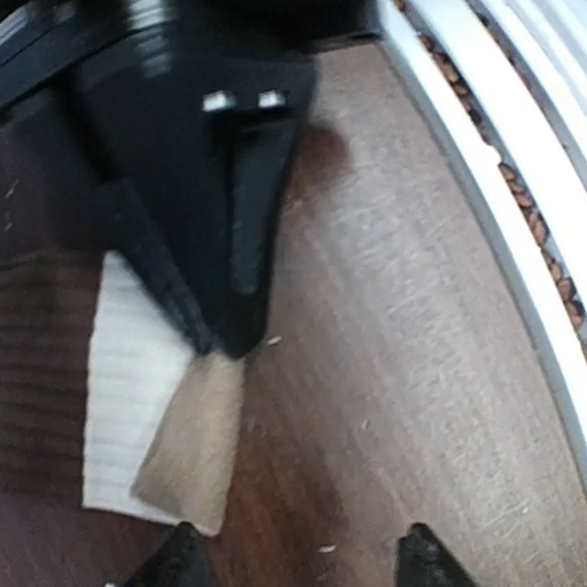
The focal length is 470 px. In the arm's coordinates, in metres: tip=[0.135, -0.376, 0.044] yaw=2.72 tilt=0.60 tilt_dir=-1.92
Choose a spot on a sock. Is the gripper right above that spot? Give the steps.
Sock: at (34, 373)
Where the gripper would land: (307, 505)
Error right in the picture ≈ -0.088 m
Error up in the picture ≈ 0.036 m
Picture right, in the arm's axes = (cos(yaw), sin(yaw)) = (cos(2.72), sin(2.72)) = (-0.912, 0.409)
Picture up, in the arm's axes = (-sin(yaw), cos(yaw)) = (-0.409, -0.912)
Move = error right × picture right + error up × picture up = -0.088 × (-0.912, 0.409) + 0.036 × (-0.409, -0.912) = (0.066, -0.069) m
Goal = tip + move = (0.135, -0.376) + (0.066, -0.069) = (0.201, -0.445) m
Length of the move = √(0.066² + (-0.069)²) = 0.095 m
Lined up (within 0.02 m)? 0.095 ≥ 0.02, so no
